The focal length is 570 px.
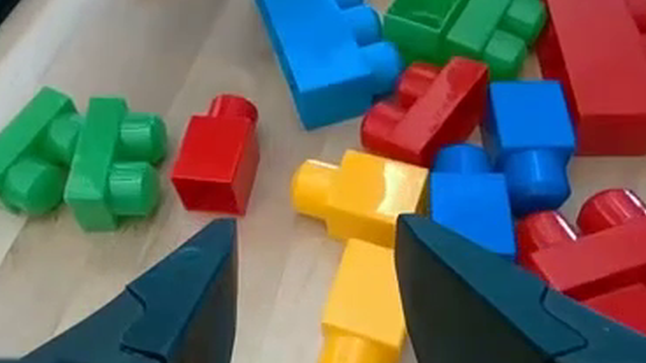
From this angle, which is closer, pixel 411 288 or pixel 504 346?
pixel 504 346

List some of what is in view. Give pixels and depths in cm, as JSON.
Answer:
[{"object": "yellow block", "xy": [364, 269], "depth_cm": 23.0}]

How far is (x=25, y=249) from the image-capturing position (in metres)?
0.279

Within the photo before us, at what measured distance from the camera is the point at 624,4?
303 mm

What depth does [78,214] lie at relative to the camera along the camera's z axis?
0.268 metres

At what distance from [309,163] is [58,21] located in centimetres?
23.6

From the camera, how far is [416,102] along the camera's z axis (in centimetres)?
27.5

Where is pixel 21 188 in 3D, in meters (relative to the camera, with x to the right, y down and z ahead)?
(-0.151, 0.004, 0.270)

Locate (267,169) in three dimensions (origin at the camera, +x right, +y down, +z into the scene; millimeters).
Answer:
(-30, -7, 297)

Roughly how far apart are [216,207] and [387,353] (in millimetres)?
109

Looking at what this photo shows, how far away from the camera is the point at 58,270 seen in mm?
272

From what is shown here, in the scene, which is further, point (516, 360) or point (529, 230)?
point (529, 230)

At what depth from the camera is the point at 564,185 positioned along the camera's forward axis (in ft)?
0.838

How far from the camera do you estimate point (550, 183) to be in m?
0.253

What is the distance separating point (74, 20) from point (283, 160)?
0.655 ft

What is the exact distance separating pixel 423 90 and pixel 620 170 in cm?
9.9

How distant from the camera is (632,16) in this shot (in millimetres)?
303

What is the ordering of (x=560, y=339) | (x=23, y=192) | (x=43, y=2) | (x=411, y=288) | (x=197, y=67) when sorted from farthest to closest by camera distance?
(x=43, y=2) > (x=197, y=67) > (x=23, y=192) > (x=411, y=288) > (x=560, y=339)
